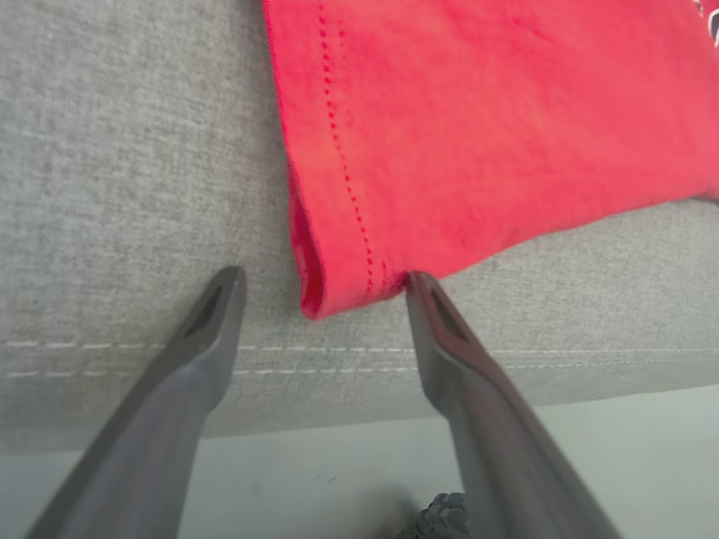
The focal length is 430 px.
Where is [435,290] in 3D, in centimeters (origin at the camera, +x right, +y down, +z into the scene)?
(1.7, 0.5, 9.9)

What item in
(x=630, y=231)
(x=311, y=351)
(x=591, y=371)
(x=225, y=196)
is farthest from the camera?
(x=591, y=371)

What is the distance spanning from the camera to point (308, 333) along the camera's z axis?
0.361 feet

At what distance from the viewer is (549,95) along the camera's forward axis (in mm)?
138

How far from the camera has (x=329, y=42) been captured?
9.0 centimetres

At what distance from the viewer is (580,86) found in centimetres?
14.6

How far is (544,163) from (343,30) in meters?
0.076

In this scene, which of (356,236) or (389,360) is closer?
(356,236)

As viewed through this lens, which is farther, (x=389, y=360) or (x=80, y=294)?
(x=389, y=360)

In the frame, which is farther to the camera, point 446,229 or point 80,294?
point 446,229

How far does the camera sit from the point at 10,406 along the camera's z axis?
0.080 m

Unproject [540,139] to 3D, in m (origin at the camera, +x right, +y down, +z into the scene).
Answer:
(0.054, -0.039, 0.133)

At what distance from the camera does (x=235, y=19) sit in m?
0.087

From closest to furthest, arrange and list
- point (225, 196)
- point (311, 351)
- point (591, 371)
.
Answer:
point (225, 196), point (311, 351), point (591, 371)

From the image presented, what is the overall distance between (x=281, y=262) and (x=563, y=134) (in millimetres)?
102

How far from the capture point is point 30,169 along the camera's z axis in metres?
0.068

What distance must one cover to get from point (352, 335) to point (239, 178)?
53mm

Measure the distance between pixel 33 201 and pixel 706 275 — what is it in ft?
0.970

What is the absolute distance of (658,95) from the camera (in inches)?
6.95

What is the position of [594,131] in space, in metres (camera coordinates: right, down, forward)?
(0.080, -0.048, 0.151)

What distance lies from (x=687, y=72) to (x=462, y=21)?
13.7 cm

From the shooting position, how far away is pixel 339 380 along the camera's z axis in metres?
0.125

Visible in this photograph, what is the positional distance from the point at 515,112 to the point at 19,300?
13.3cm
